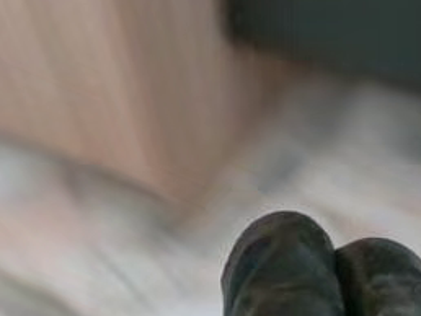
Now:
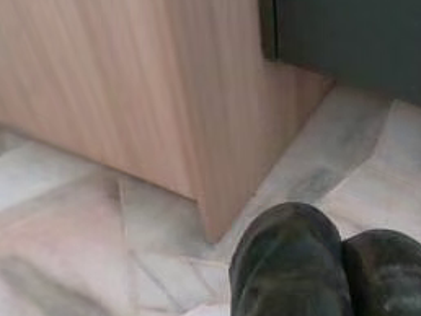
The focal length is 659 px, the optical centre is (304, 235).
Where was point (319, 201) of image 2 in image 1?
[286, 188]
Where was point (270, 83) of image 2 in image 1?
[231, 68]
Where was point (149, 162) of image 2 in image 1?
[106, 151]
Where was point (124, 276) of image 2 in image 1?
[85, 270]
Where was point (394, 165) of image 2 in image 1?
[362, 148]
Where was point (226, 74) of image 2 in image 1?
[181, 56]
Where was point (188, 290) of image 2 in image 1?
[152, 283]
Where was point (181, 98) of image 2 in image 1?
[134, 83]
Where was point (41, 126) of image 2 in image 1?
out of view
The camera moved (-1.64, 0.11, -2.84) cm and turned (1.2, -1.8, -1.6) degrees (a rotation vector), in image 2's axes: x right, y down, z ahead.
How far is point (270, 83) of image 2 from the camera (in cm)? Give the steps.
Match in image 1: (231, 68)
Lens distortion: small
With the camera's turn undone = (231, 68) rotated by (-1.2, 1.8, 1.6) degrees = (257, 81)
Parallax in x = 257 - 270 = -13 px
Pixels from centre = 257 - 304 = -47 px
Depth = (focal length * move right - pixels from centre * move ahead) / parallax = (659 * (-1.64) - (-47) * (-2.84)) / (-13) = (-1080.76 - 133.48) / (-13) = -1214.24 / (-13) = 93.4 cm
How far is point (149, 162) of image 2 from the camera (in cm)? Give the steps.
Match in image 1: (106, 151)
Lens distortion: small
With the camera's turn undone = (106, 151) rotated by (-1.2, 1.8, 1.6) degrees = (131, 161)
Parallax in x = 131 - 149 = -18 px
Pixels from centre = 131 - 304 = -173 px
Depth = (focal length * move right - pixels from centre * move ahead) / parallax = (659 * (-1.64) - (-173) * (-2.84)) / (-18) = (-1080.76 - 491.32) / (-18) = -1572.08 / (-18) = 87.3 cm
